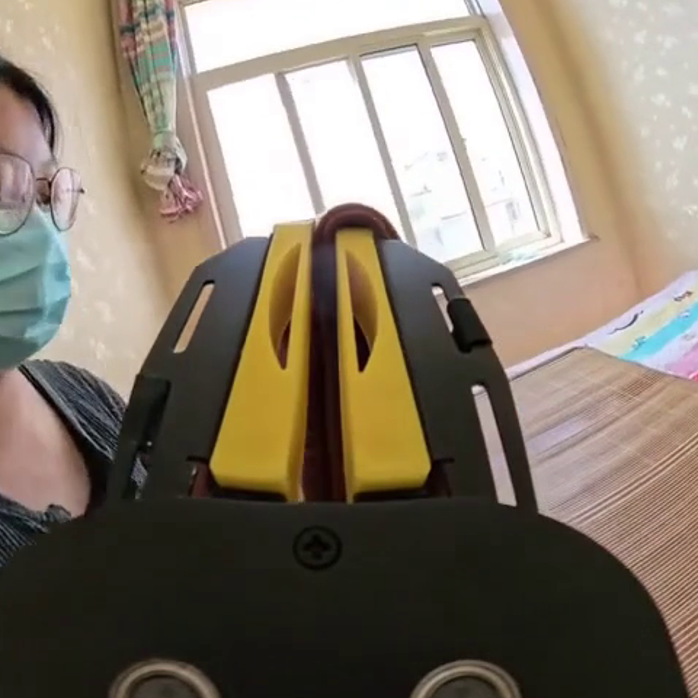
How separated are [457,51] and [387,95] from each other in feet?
1.599

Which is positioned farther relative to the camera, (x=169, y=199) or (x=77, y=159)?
(x=169, y=199)

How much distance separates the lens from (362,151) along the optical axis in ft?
5.677

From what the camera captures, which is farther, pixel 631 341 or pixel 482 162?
pixel 482 162

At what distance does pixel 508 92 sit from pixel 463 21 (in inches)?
17.89

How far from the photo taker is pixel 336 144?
5.625ft

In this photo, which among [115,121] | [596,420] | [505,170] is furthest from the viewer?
[505,170]

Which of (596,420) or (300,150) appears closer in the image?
(596,420)

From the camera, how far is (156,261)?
5.250ft

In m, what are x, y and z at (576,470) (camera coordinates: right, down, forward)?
(0.497, 0.291, 0.841)

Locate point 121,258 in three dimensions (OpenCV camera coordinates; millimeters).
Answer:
(-821, -292, 1310)

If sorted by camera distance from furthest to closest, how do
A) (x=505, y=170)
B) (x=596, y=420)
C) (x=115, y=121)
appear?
1. (x=505, y=170)
2. (x=115, y=121)
3. (x=596, y=420)

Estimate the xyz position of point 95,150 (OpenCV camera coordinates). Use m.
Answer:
(-0.918, -0.663, 1.163)

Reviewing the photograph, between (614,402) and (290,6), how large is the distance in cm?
218.6

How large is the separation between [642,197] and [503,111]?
0.811 m

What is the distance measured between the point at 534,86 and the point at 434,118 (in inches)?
20.67

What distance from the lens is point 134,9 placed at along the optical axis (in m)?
1.210

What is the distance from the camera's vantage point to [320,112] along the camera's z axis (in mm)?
1684

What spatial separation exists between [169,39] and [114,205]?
799 millimetres

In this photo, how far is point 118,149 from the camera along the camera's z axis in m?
1.345

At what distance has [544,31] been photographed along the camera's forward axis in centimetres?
147.0

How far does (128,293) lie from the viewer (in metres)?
1.343

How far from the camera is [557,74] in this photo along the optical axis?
1.527 metres
